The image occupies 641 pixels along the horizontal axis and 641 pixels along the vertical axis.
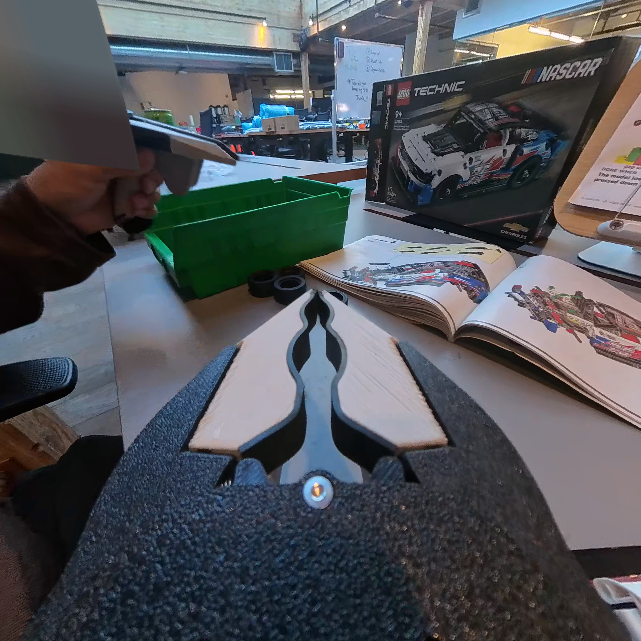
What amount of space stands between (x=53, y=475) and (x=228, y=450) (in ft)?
1.205

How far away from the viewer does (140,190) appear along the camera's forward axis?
29.8 centimetres

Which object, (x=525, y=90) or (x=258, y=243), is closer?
(x=258, y=243)

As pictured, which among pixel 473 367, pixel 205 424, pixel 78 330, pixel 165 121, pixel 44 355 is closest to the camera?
pixel 205 424

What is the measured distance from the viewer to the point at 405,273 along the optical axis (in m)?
0.355

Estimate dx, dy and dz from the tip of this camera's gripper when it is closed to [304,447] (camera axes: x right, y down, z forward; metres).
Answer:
(-0.011, 0.107, 0.044)

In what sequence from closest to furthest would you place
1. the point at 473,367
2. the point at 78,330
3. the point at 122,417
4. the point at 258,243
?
1. the point at 122,417
2. the point at 473,367
3. the point at 258,243
4. the point at 78,330

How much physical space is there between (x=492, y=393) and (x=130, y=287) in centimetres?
48.6

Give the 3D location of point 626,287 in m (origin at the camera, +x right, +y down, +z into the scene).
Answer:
(0.401, -0.043, 0.352)

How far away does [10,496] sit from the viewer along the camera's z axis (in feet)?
0.916

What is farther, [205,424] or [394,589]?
[205,424]

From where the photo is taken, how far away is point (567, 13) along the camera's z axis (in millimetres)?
4665

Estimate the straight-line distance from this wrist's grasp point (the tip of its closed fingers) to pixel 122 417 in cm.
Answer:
20.1

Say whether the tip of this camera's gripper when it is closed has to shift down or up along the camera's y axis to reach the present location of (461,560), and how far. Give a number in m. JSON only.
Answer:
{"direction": "down", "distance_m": 0.053}

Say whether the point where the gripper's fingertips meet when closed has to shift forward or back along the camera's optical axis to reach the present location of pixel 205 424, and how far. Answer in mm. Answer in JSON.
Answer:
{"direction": "back", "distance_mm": 84}

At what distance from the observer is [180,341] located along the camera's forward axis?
30.1 centimetres

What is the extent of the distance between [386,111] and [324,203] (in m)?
0.416

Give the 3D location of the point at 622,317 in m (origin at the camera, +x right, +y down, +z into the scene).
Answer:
(0.316, -0.003, 0.281)

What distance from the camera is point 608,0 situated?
423.6cm

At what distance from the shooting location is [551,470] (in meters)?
0.177

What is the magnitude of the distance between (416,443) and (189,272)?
0.343 m

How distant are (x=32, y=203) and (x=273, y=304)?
255 mm

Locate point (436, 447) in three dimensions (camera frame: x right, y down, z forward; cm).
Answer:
(2.8, 3.0, 6.4)

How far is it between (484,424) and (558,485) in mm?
167

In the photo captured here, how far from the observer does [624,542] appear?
0.146 meters

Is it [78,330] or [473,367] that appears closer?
[473,367]

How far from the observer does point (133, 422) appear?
0.716 ft
